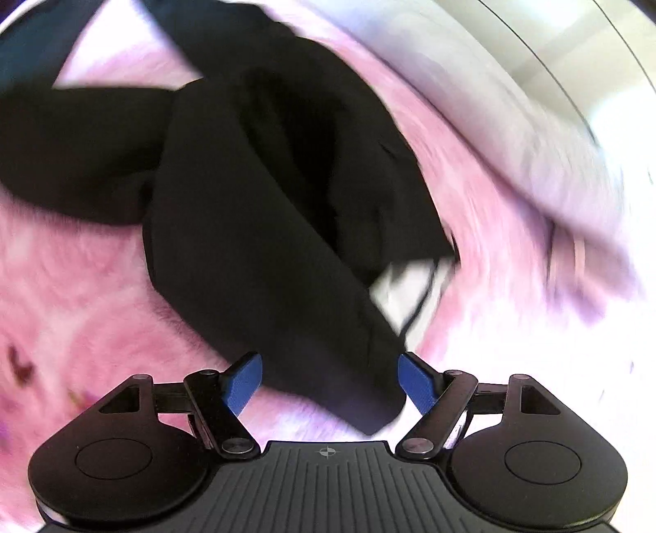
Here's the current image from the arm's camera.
1. Please compute the straight-line distance between the surface at [523, 180] and the surface at [210, 280]. I need it in inches. A rough figure will do.
The direct distance between the surface at [523, 180] and the surface at [210, 280] works out to 24 inches.
2. If you measured straight from the surface at [507, 109] to the surface at [495, 306] with a ruler, what would you get in inches? A rough figure will do.
A string stretched from the surface at [507, 109] to the surface at [495, 306] would measure 16 inches.
3. Estimate the true distance between the surface at [407, 317] and the surface at [485, 230]. I need it in inches. A rough figure will do.
As the crow flies, the surface at [407, 317] to the surface at [485, 230] is 9 inches.
4. Depth estimate for the surface at [210, 280], please. I need it in inches. A rough figure will do.
The depth of the surface at [210, 280] is 7 inches.
5. I'd like to know which is nearer the camera: the surface at [523, 180] or the surface at [485, 230].
Comparing the surface at [523, 180] with the surface at [485, 230], the nearer to the camera is the surface at [485, 230].
6. Work out how much farther the surface at [495, 306] lies from the camera than the surface at [407, 317] does. I need it in inches. A rough figure will do.
The distance from the camera to the surface at [495, 306] exceeds that to the surface at [407, 317] by 3 inches.
7. Find the depth of the surface at [507, 109]. I need it in inches. A rough figure will do.
The surface at [507, 109] lies at roughly 18 inches from the camera.
